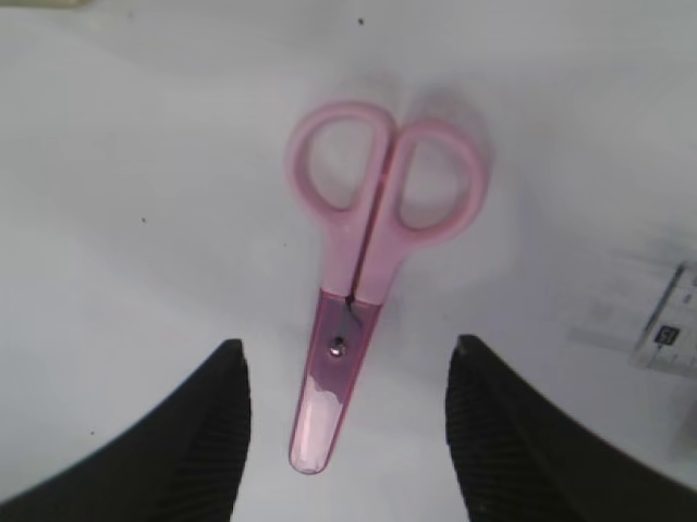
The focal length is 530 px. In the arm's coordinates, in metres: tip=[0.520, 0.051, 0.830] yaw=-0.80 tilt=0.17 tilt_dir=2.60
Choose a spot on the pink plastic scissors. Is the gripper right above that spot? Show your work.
Pink plastic scissors: pixel (364, 262)
Going straight down, the gripper lands at: (365, 269)
Offset right in the image ≈ 0.000 m
Offset up in the image ≈ 0.001 m
Image right, in the arm's axes = (cos(yaw), sin(yaw)) = (cos(-0.80), sin(-0.80)) = (0.697, -0.717)
Image up, in the arm's axes = (-sin(yaw), cos(yaw)) = (0.717, 0.697)
Move = offset right × image right + offset up × image up = 0.000 × (0.697, -0.717) + 0.001 × (0.717, 0.697) = (0.001, 0.001) m
Goal = tip + move = (0.520, 0.051) + (0.001, 0.001) = (0.521, 0.052) m
Distance to move = √(0.001² + 0.001²) = 0.001 m
Lined up (within 0.02 m)? 0.001 < 0.02, so yes
